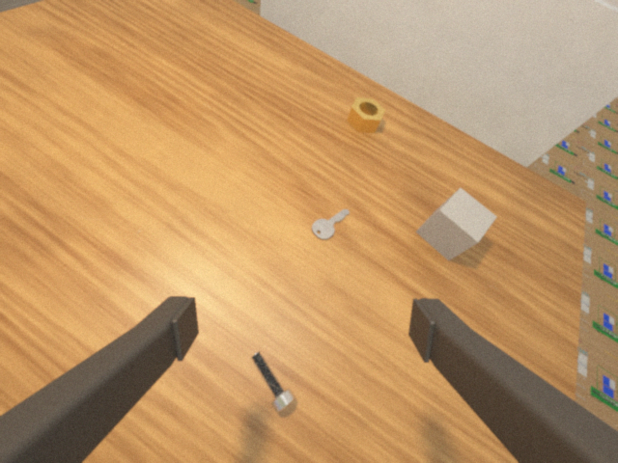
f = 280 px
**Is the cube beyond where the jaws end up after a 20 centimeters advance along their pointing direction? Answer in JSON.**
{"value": false}

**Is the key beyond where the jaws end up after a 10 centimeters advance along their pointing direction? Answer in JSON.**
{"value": true}

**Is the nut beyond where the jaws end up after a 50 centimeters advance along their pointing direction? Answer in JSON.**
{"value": false}

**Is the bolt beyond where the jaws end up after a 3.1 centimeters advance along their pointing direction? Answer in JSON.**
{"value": true}

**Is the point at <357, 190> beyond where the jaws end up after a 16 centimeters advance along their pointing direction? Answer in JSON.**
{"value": true}

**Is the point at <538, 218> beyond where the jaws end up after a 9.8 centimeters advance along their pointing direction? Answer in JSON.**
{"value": true}

